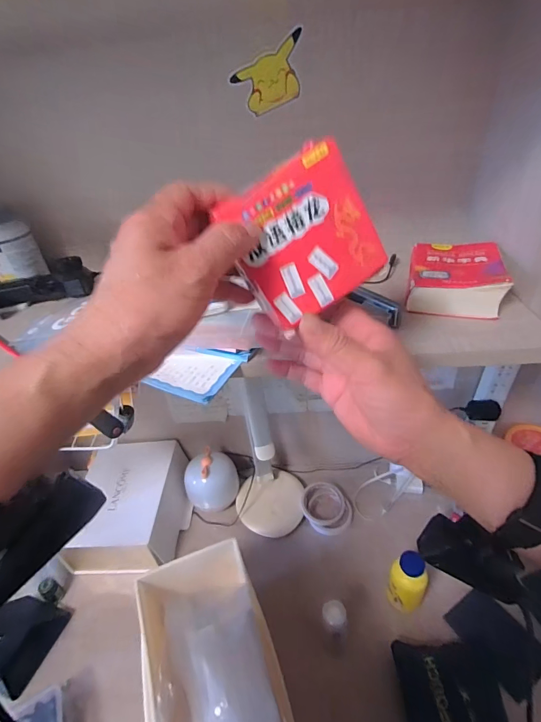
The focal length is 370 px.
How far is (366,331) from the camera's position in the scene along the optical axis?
0.266 metres

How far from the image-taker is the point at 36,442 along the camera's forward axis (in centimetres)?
17.2

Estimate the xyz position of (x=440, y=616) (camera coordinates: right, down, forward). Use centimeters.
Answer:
(28.0, 42.0, 61.2)

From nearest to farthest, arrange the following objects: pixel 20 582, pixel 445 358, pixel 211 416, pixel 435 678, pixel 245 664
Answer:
1. pixel 20 582
2. pixel 445 358
3. pixel 245 664
4. pixel 435 678
5. pixel 211 416

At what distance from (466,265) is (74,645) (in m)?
0.861

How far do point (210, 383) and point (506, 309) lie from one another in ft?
1.116

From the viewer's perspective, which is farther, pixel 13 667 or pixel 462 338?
pixel 13 667

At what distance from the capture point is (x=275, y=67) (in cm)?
45.4

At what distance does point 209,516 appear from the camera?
2.596ft

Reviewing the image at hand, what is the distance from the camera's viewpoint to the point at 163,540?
72.0cm

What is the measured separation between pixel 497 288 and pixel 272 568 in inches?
24.27

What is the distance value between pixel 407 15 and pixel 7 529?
0.603 metres

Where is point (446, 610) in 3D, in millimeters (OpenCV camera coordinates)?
(291, 412, 615)

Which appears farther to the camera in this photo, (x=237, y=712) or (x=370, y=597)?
(x=370, y=597)

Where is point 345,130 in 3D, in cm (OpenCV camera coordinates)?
(9.9, -30.3, 48.9)

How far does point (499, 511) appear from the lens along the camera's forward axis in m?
0.245

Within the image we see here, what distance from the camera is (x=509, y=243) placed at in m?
0.447

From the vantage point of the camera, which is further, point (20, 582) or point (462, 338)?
point (462, 338)

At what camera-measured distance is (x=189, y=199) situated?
220 mm

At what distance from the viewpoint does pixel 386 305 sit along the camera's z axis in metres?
0.401

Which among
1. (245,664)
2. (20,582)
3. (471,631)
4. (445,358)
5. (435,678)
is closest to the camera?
(20,582)

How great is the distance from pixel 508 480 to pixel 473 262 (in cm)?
29.3

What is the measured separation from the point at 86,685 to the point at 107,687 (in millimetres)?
32
